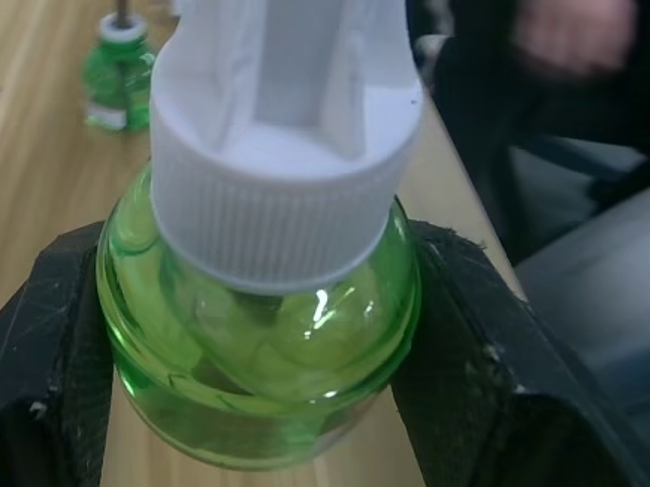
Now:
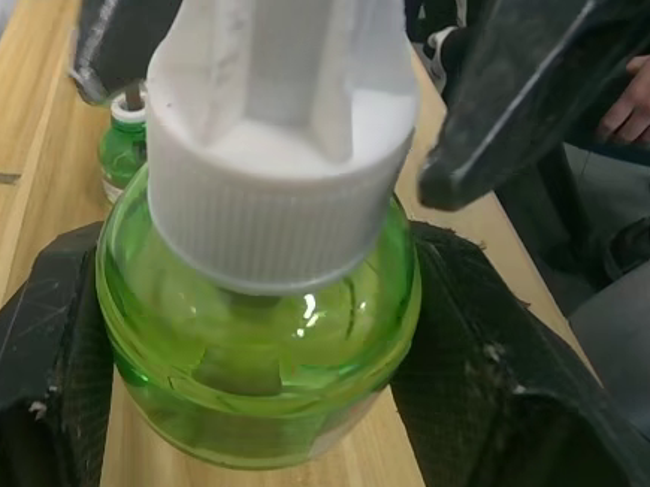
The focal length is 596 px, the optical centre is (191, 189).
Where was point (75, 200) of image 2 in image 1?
[54, 118]
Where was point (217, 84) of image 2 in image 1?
moved
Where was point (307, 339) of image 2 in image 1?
moved
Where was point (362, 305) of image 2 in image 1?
moved
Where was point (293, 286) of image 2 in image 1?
moved
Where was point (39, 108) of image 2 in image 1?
[20, 31]
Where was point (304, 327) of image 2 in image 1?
moved
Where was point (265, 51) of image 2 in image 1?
moved
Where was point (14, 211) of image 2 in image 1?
out of view
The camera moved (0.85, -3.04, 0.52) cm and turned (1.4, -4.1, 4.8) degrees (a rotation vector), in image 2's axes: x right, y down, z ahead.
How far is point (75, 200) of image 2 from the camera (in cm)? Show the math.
Same point in image 1: (54, 118)
Lens distortion: small
Without the rotation = (54, 118) rotated by (-1.4, 4.1, -4.8) degrees = (94, 143)
Shift in y = 143 − 200 = -57 px
Pixels from centre = 143 − 189 = -46 px
Depth = (focal length × move down − pixels from centre × move ahead) / shift = (596 × (-3.04) − (-46) × 0.52) / (-57) = (-1811.84 − (-23.92)) / (-57) = -1787.92 / (-57) = 31.4 cm
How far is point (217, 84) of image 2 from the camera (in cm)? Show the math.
Same point in image 1: it moved, so can't triangulate
Estimated depth ≈ 5.4 cm
